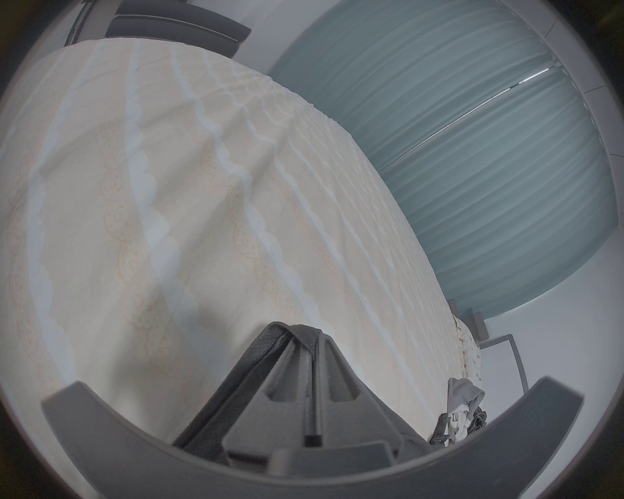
### Can you tell how far the point at (444, 332) is from the camera, in inches? Just the number.
20.7

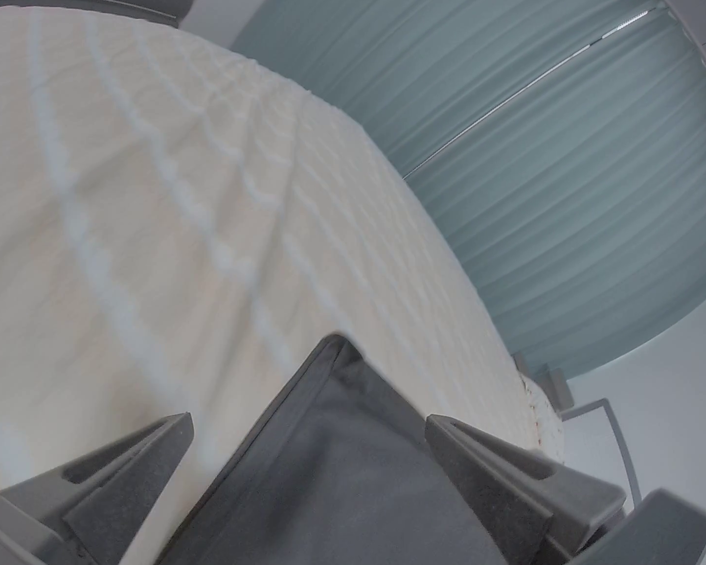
### Can you tell how far the point at (410, 113) is from the camera, in inches? Just the number.
50.0

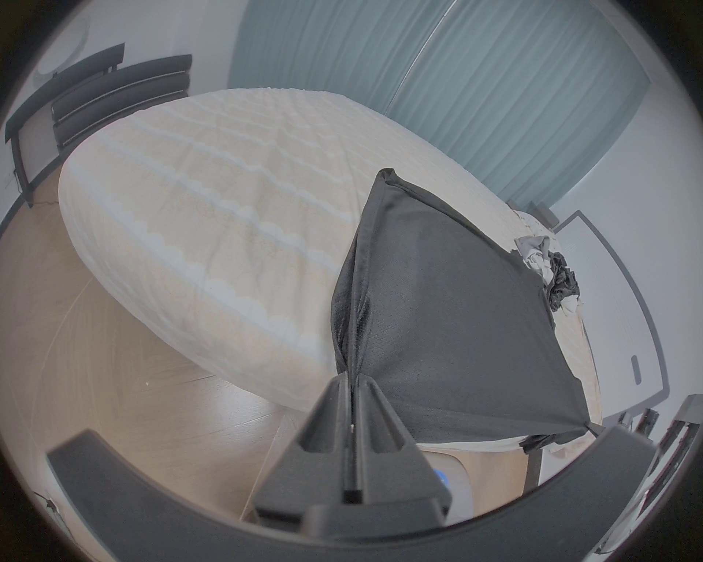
### Can you tell how far the point at (360, 227) is from the camera, in inches? Just the number.
8.3

